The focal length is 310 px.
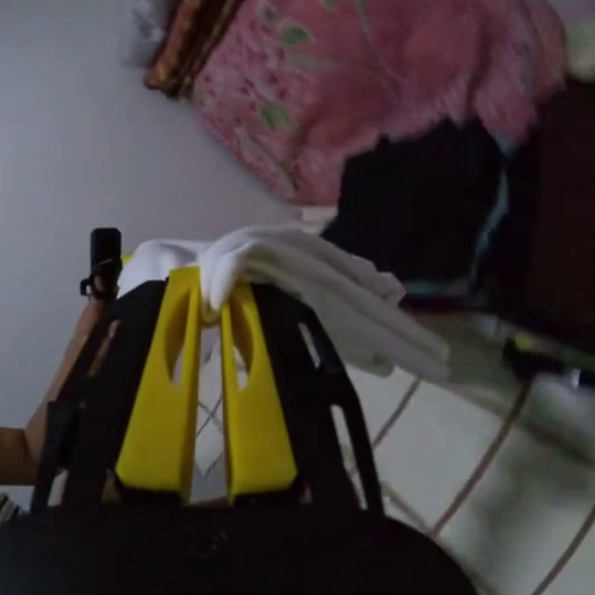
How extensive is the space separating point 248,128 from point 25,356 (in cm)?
139.1

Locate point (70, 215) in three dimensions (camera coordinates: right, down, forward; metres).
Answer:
(-0.963, -0.379, 1.071)

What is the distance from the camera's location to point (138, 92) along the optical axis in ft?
3.91

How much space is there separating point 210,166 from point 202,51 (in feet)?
1.83

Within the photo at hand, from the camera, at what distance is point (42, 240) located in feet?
3.32

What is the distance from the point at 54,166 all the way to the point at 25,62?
669mm

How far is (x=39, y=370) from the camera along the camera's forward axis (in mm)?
1023

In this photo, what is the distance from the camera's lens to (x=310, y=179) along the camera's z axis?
1211 millimetres

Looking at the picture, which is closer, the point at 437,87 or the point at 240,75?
the point at 437,87

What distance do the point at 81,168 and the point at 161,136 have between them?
410 millimetres

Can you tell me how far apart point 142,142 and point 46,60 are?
0.74 meters

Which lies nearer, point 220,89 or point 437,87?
point 437,87

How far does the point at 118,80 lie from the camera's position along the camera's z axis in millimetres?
1135

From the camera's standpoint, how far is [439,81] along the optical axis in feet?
1.98

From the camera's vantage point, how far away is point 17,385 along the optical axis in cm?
96.4

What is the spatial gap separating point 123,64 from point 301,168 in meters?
1.08

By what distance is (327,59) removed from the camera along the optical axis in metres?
0.69

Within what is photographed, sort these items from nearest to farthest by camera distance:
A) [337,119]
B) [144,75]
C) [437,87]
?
1. [437,87]
2. [337,119]
3. [144,75]

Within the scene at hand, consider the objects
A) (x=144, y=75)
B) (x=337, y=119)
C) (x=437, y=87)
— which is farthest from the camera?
(x=144, y=75)

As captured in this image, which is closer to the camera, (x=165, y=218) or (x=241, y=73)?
(x=241, y=73)

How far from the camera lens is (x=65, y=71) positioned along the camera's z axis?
0.99 meters

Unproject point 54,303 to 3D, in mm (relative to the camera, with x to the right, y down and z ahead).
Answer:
(-1036, 12, 1055)

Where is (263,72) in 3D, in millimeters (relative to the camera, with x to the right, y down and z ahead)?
(-67, -718, 849)
